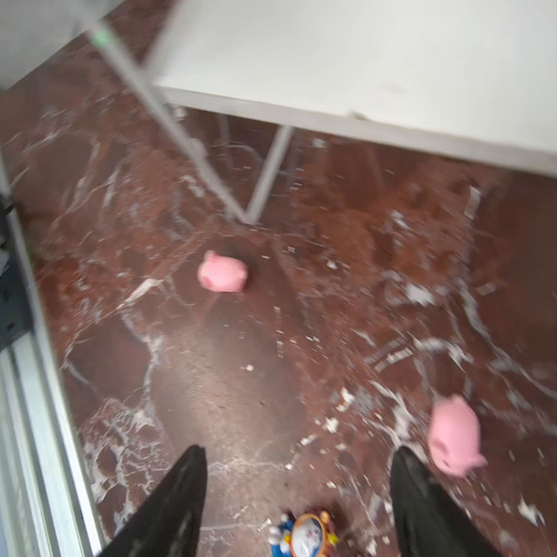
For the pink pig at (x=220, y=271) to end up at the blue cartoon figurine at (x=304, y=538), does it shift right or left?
right
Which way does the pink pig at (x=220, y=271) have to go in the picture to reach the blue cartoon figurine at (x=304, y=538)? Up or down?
down
